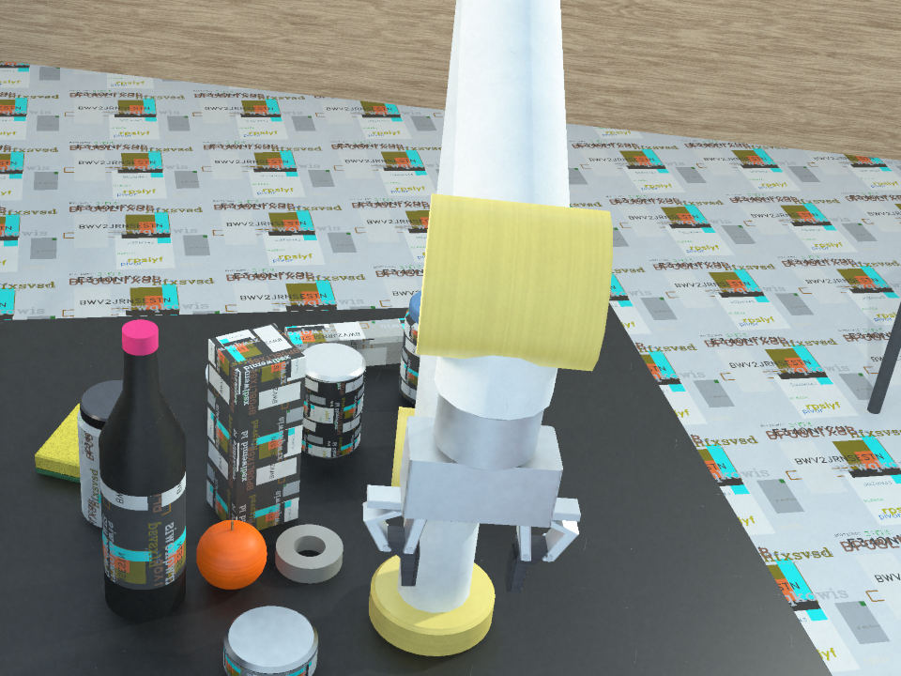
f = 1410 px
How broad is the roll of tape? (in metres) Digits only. 0.06
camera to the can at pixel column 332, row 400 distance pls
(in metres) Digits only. 1.51
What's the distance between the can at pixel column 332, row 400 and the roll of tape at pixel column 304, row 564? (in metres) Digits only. 0.20
